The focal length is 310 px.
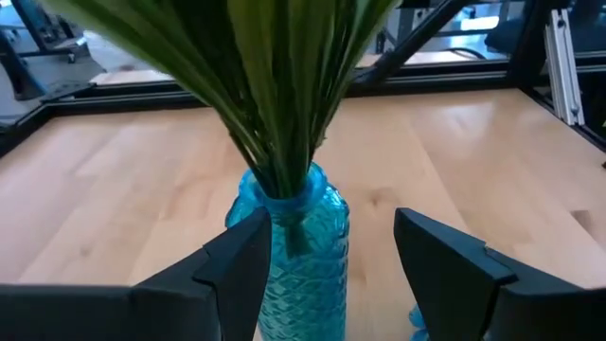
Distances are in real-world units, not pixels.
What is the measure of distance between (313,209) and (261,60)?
0.062 m

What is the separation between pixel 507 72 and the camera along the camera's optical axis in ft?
1.525

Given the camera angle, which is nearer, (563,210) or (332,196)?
(332,196)

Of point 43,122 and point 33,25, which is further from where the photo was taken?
point 33,25

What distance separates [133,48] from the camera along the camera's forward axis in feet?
0.210

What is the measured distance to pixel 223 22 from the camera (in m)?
0.068

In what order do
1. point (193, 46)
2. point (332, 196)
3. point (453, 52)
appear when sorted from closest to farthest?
1. point (193, 46)
2. point (332, 196)
3. point (453, 52)

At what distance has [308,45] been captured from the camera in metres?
0.071

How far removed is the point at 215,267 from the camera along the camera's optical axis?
0.064 m

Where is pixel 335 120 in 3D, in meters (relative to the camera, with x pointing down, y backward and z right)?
(-0.073, -0.428, 0.042)

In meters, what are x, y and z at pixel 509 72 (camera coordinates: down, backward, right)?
(-0.154, -0.462, 0.311)

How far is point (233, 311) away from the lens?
66mm

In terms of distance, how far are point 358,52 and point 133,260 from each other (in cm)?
26.7

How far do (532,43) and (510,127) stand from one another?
14.7 centimetres

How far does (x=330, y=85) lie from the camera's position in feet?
0.269

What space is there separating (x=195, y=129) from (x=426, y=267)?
0.407m

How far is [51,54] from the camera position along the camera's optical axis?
354.5cm
